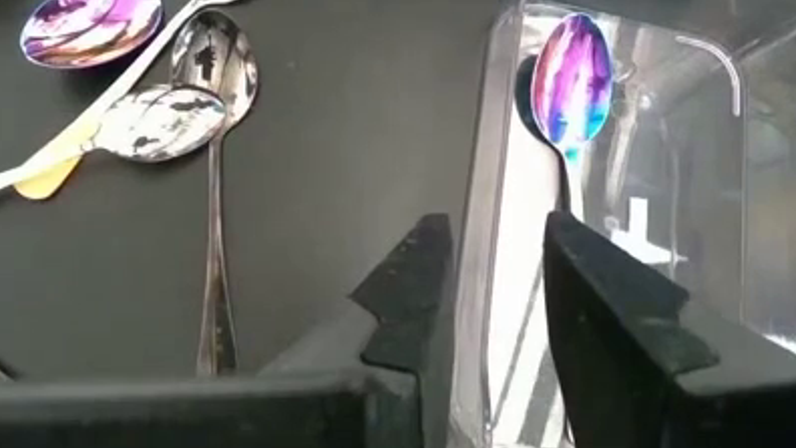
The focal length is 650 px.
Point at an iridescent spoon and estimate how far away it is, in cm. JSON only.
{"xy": [569, 79], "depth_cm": 31.9}
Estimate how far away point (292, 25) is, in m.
0.320
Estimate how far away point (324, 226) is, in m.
0.299
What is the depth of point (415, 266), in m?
0.084
